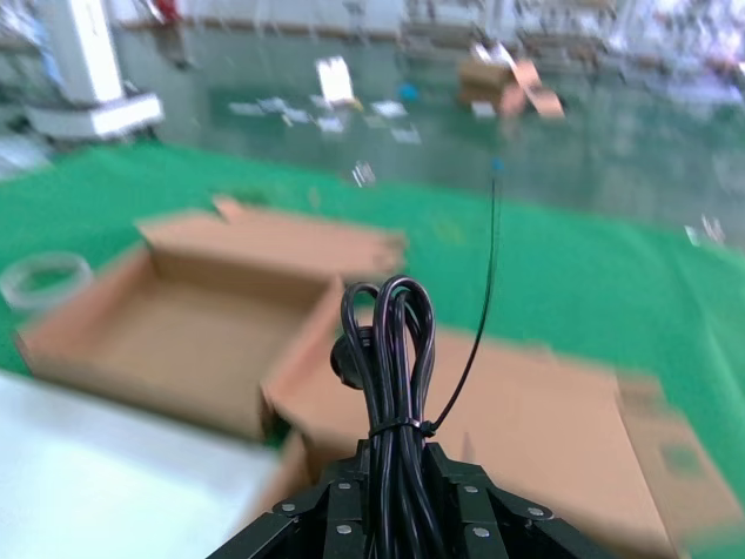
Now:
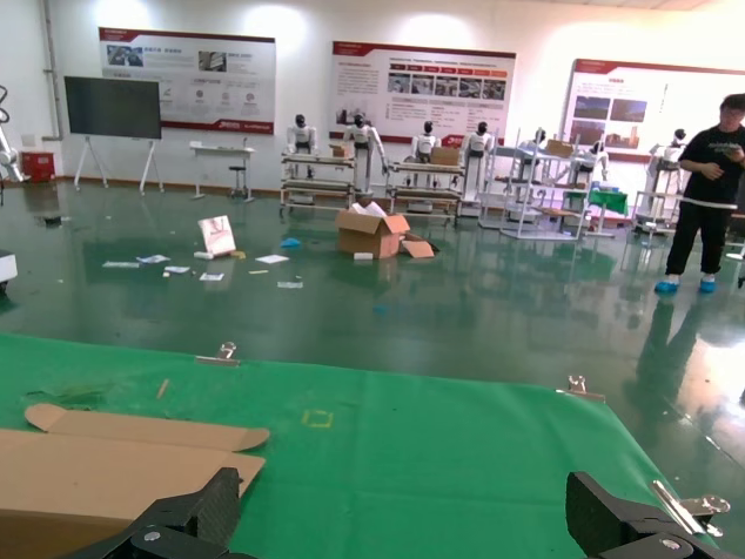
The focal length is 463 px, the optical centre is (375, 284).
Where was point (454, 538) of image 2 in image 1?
[568, 328]
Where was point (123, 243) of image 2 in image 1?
[245, 86]
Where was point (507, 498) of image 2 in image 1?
[620, 308]
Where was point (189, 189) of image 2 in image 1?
[303, 29]
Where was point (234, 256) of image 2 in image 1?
[349, 103]
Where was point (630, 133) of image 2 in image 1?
out of view
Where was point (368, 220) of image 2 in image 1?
[492, 67]
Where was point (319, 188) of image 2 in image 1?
[439, 28]
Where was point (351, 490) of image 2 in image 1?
[479, 284]
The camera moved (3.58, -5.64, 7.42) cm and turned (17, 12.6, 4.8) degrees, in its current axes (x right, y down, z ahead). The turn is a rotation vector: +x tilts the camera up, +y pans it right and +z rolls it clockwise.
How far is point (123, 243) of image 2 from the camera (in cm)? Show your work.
In image 1: (245, 86)
Lens distortion: small
Without the rotation = (245, 86) rotated by (-17, -12.6, -4.8) degrees = (130, 240)
Parallax in x = 130 - 123 = 7 px, too small to triangulate
Depth by eye ~ 438.6 cm
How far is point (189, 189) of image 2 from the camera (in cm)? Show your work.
In image 1: (303, 29)
Lens distortion: small
Without the rotation = (303, 29) rotated by (-17, -12.6, -4.8) degrees = (192, 188)
Parallax in x = 192 - 189 = 3 px, too small to triangulate
Depth by eye ~ 774.5 cm
